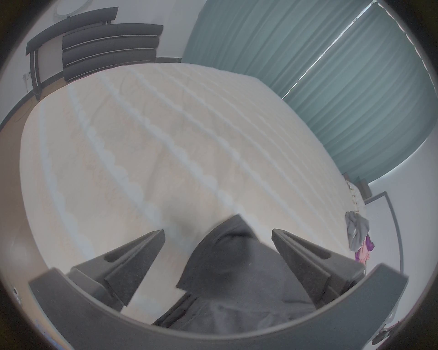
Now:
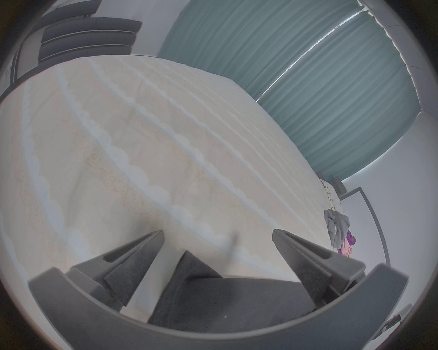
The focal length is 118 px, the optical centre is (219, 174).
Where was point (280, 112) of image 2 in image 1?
[307, 108]
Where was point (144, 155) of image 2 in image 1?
[198, 153]
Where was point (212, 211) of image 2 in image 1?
[245, 195]
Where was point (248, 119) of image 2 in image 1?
[274, 120]
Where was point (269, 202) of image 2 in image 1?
[290, 195]
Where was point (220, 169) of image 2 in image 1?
[252, 165]
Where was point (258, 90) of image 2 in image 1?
[284, 87]
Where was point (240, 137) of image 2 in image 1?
[267, 138]
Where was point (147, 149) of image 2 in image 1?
[199, 149]
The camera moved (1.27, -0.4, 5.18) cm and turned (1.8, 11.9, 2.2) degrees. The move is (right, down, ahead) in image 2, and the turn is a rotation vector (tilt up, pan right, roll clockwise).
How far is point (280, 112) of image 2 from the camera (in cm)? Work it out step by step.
In image 1: (307, 108)
Lens distortion: too large to triangulate
Estimated depth ≈ 123.5 cm
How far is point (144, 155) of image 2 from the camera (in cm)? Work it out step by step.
In image 1: (198, 153)
Lens distortion: too large to triangulate
Estimated depth ≈ 11.5 cm
